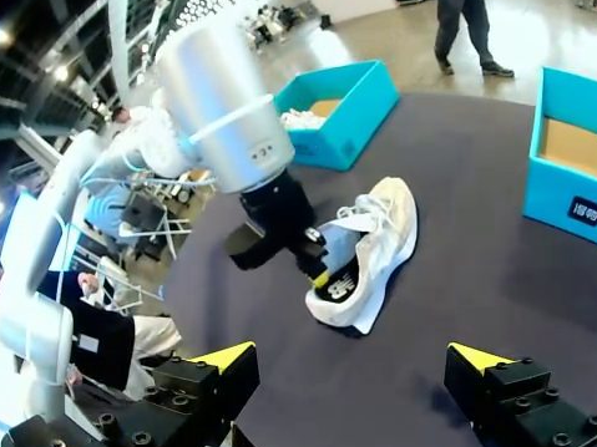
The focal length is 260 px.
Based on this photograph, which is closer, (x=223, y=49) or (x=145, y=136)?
(x=223, y=49)

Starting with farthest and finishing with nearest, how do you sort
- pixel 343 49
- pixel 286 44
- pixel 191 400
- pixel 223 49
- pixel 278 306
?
1. pixel 286 44
2. pixel 343 49
3. pixel 278 306
4. pixel 223 49
5. pixel 191 400

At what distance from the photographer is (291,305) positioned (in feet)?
1.71

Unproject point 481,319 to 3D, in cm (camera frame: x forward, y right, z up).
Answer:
(29.3, 26.2, -13.7)

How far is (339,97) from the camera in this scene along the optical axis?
822mm

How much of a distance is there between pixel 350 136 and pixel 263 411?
64.3 cm

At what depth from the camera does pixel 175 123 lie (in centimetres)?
25.3

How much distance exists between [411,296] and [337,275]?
128 mm

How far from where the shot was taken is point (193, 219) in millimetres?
3164

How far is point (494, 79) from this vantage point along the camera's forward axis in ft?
4.92

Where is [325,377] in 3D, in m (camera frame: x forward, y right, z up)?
(0.397, 0.038, -0.266)

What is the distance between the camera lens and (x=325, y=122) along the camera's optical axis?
21.21 inches

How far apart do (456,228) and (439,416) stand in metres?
0.31

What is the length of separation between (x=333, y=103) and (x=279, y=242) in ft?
2.28

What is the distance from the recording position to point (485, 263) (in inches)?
12.98

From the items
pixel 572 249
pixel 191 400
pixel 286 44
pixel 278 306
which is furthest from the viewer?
pixel 286 44

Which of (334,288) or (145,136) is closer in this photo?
(145,136)

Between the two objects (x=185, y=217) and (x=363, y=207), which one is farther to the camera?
(x=185, y=217)

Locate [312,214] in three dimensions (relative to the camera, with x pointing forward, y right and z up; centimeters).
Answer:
(32.5, 1.7, 1.1)

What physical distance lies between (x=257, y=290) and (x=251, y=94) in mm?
471

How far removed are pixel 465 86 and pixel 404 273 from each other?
208.3 cm

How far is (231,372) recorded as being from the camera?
0.09m

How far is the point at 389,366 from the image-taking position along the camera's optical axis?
0.34 metres
